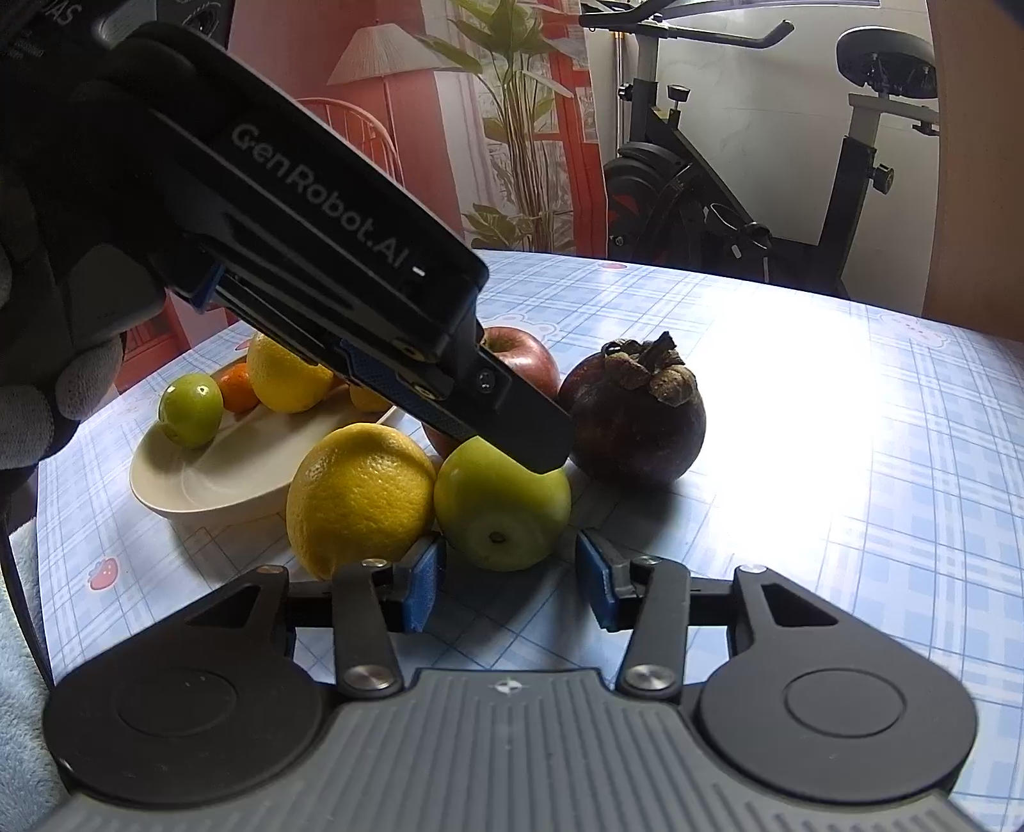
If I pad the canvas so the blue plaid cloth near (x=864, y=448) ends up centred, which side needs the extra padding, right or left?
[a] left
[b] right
b
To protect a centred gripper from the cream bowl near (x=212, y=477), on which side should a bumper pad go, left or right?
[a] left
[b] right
a
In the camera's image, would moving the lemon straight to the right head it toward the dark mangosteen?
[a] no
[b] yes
b
